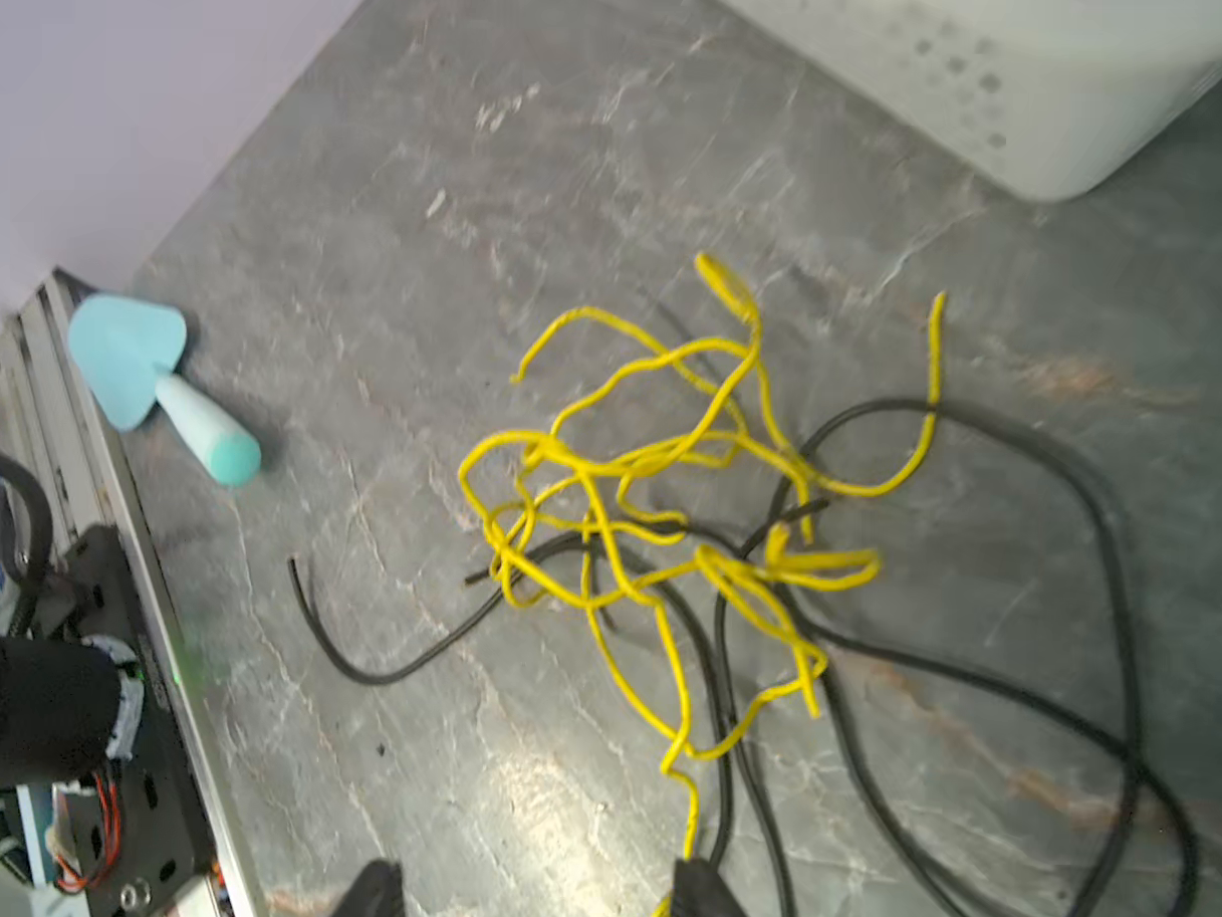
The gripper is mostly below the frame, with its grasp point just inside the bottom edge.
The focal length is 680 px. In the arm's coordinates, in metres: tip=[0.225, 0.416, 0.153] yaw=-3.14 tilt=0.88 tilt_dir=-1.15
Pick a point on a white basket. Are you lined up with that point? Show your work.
White basket: pixel (1036, 68)
Where the gripper would land if lowered vertically: (720, 812)
Gap right in the image ≈ 0.091 m
Gap up in the image ≈ 0.136 m
Image right, in the arm's axes = (cos(yaw), sin(yaw)) = (cos(-3.14), sin(-3.14)) = (-1.000, -0.002)
Image up, in the arm's axes = (-sin(yaw), cos(yaw)) = (0.002, -1.000)
Move = gap right × image right + gap up × image up = 0.091 × (-1.000, -0.002) + 0.136 × (0.002, -1.000) = (-0.091, -0.136) m
Target = tip + move = (0.225, 0.416) + (-0.091, -0.136) = (0.134, 0.280) m
Length of the move = √((-0.091)² + (-0.136)²) = 0.164 m
Lined up (within 0.02 m)? 0.164 ≥ 0.02, so no
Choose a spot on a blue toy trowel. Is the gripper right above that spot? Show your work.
Blue toy trowel: pixel (126, 336)
Where the gripper would land if lowered vertically: (720, 812)
Gap right in the image ≈ -0.327 m
Gap up in the image ≈ 0.238 m
Image right, in the arm's axes = (cos(yaw), sin(yaw)) = (cos(-3.14), sin(-3.14)) = (-1.000, -0.002)
Image up, in the arm's axes = (-sin(yaw), cos(yaw)) = (0.002, -1.000)
Move = gap right × image right + gap up × image up = -0.327 × (-1.000, -0.002) + 0.238 × (0.002, -1.000) = (0.327, -0.237) m
Target = tip + move = (0.225, 0.416) + (0.327, -0.237) = (0.552, 0.179) m
Length of the move = √(0.327² + (-0.237)²) = 0.404 m
Lined up (within 0.02 m)? 0.404 ≥ 0.02, so no
